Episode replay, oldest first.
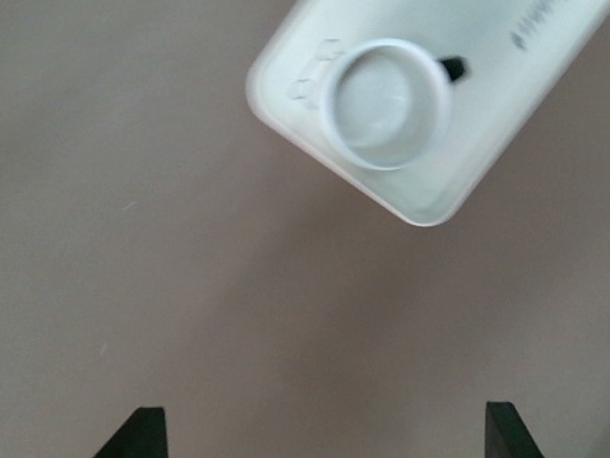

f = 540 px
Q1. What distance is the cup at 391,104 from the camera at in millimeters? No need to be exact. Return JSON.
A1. {"estimate_mm": 476}

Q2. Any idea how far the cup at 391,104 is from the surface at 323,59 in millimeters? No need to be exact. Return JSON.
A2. {"estimate_mm": 72}

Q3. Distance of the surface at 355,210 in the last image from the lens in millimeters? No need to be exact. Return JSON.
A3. {"estimate_mm": 498}

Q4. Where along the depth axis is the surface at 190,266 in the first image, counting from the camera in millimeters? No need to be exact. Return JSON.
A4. {"estimate_mm": 495}

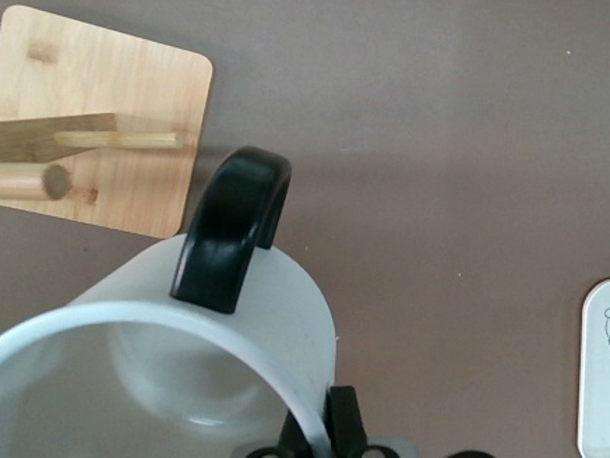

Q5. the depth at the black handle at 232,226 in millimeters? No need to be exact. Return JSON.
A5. {"estimate_mm": 123}

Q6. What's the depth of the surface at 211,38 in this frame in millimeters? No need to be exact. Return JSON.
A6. {"estimate_mm": 458}

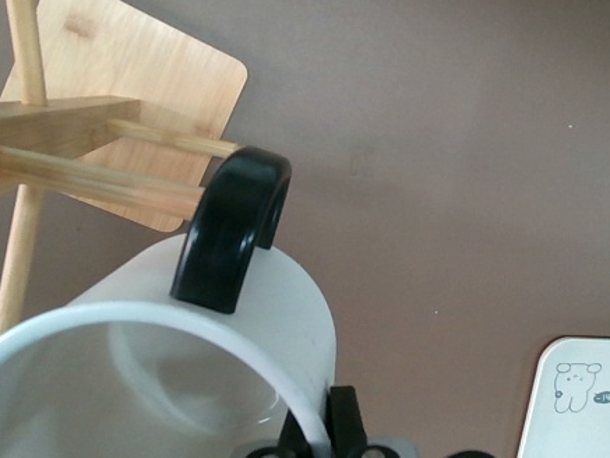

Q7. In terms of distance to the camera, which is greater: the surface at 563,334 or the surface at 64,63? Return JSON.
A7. {"estimate": "surface at 563,334"}

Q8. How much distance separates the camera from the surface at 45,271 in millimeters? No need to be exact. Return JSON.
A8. {"estimate_mm": 488}

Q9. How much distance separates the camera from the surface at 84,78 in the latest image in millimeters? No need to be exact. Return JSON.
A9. {"estimate_mm": 445}

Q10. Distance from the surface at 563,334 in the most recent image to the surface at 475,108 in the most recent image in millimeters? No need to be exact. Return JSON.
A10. {"estimate_mm": 275}

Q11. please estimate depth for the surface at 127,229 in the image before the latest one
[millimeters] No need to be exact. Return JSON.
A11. {"estimate_mm": 484}

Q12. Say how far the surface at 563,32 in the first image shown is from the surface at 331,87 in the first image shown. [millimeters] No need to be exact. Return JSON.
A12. {"estimate_mm": 230}

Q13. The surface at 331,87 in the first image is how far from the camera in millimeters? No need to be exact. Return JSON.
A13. {"estimate_mm": 441}

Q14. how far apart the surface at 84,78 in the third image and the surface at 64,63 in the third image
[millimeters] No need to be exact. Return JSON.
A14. {"estimate_mm": 17}

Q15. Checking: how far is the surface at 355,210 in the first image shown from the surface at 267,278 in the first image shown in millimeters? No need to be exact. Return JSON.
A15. {"estimate_mm": 102}

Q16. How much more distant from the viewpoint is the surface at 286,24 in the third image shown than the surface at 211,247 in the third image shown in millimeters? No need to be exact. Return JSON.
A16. {"estimate_mm": 337}

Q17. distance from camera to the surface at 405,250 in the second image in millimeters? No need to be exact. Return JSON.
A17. {"estimate_mm": 509}

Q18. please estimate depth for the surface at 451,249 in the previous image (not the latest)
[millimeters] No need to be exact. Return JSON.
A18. {"estimate_mm": 511}

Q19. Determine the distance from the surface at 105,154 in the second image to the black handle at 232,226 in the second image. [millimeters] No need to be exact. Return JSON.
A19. {"estimate_mm": 381}

